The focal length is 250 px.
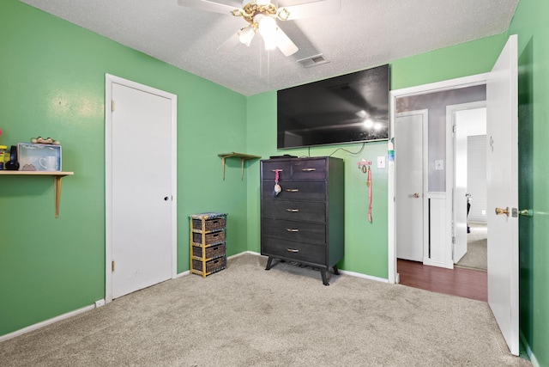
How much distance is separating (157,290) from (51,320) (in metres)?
0.80

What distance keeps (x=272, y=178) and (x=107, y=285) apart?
190cm

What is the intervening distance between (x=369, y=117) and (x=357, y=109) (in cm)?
17

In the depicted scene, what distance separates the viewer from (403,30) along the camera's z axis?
217 cm

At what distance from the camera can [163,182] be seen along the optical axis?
2.73 m

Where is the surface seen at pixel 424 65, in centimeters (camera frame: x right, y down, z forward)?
(151, -119, 257)

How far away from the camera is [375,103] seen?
2.78m

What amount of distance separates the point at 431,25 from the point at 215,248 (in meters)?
3.00

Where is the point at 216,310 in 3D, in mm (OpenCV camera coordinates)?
(-486, 1066, 2135)

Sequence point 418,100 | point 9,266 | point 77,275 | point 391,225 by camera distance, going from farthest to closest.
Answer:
1. point 418,100
2. point 391,225
3. point 77,275
4. point 9,266

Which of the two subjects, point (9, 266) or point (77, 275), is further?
point (77, 275)

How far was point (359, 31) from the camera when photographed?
217cm

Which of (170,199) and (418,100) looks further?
(418,100)

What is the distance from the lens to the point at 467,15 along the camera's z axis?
1.98 metres

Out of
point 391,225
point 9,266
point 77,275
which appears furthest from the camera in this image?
point 391,225

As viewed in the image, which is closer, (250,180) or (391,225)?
(391,225)

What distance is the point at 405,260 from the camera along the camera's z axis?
3.61 m

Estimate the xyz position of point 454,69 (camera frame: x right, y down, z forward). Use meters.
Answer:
(1.72, -1.09, 2.43)

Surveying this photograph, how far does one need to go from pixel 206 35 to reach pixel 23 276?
2332 mm

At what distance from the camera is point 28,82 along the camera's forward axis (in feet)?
6.13

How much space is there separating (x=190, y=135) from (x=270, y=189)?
116cm

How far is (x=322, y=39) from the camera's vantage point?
2285 mm

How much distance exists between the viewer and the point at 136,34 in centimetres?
222
